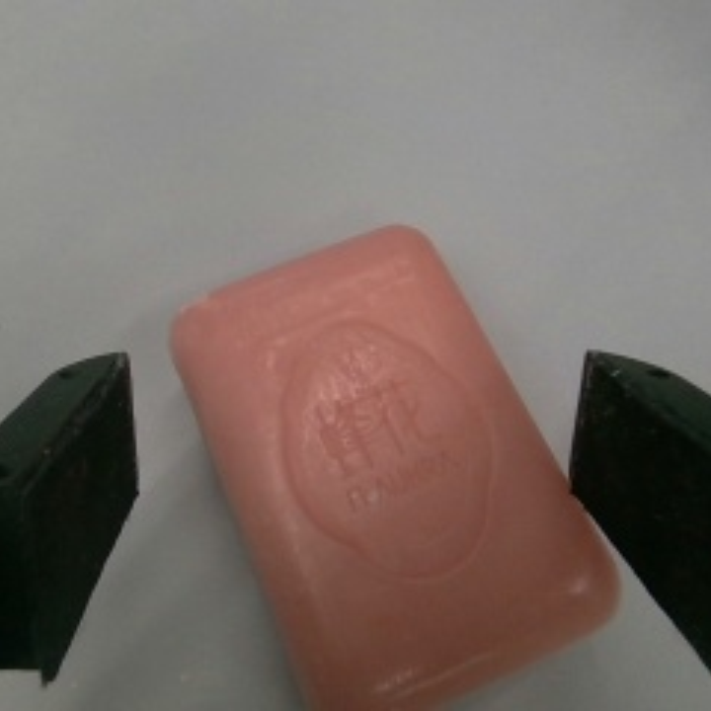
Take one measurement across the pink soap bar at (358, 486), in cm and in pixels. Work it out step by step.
True size ≈ 5.1 cm
Edges: (240, 532), (530, 420)
Size in the image = √((530 - 240)² + (532 - 420)²) = 311 px
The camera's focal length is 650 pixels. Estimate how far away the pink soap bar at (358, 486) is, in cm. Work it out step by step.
Distance from the camera = focal length × true size / size in the image = 650 × 5.1 / 311 = 10.7 cm
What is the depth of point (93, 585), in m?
0.082
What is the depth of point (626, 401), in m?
0.083
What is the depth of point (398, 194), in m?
0.151
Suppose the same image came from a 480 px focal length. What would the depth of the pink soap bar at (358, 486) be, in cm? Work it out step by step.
Distance from the camera = focal length × true size / size in the image = 480 × 5.1 / 311 = 7.9 cm
